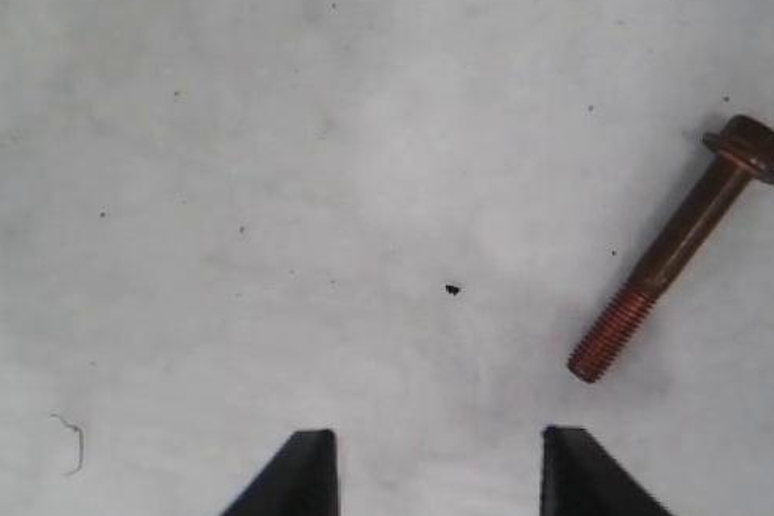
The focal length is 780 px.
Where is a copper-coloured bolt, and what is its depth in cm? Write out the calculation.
Location: (678, 250)
Edge pixels: (591, 323), (768, 128)
Apparent span = sqrt((768 - 591)^2 + (323 - 128)^2) = 263 px
Physical span: about 6.3 cm
Depth = focal length * physical span / apparent span = 780 * 6.3 / 263 = 18.7 cm
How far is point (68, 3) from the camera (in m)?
0.231
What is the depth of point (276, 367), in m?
0.221
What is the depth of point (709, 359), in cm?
20.1
